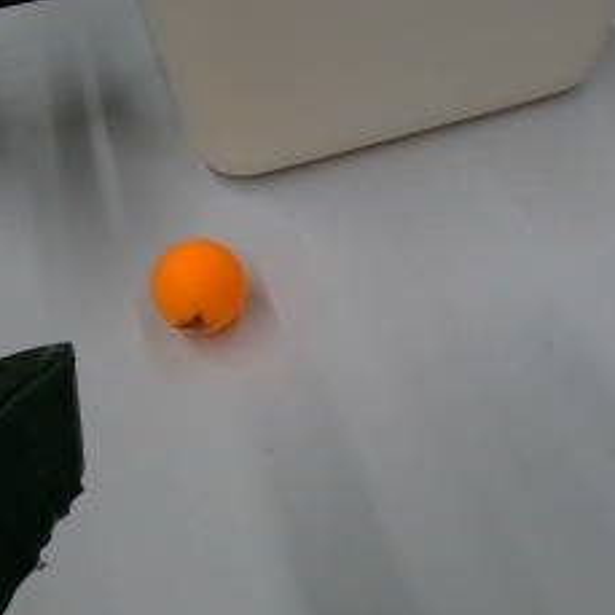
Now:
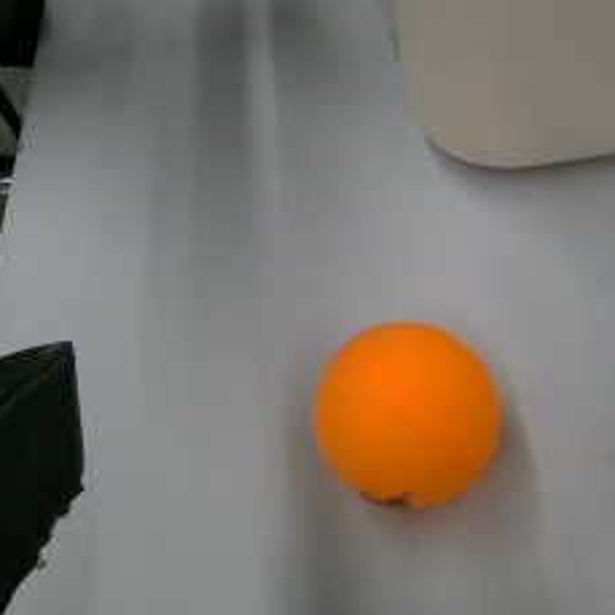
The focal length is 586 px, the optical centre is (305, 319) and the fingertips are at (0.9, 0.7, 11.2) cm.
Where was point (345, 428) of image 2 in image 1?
[164, 288]
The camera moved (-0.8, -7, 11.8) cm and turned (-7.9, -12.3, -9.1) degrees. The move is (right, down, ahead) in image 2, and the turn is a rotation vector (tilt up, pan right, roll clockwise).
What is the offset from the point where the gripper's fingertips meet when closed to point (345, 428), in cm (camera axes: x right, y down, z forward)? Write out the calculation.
Match in image 1: (164, 288)
Lens distortion: small
Corrected for the turn = (164, 288) rotated by (7.9, 12.3, 9.1) degrees = (304, 196)
Shift in y = 196 - 428 = -232 px
Pixels from centre = 196 - 319 = -123 px
Depth = (focal length · move down - pixels from centre · move ahead) / shift = (586 · (-7) - (-123) · 11.8) / (-232) = (-4102 - (-1451.4)) / (-232) = -2650.6 / (-232) = 11.4 cm
Right of the camera = (x - centre x) · depth / focal length = (345 - 305) · 11.4 / 586 = 0.8 cm
Down from the camera = (y - centre y) · depth / focal length = (428 - 319) · 11.4 / 586 = 2.1 cm
Offset = (right, down, depth) - fingertips = (0.8, 2.1, 11.4) - (0.9, 0.7, 11.2) = (-0.1, 1.4, 0.2) cm
Between the fingers? maybe
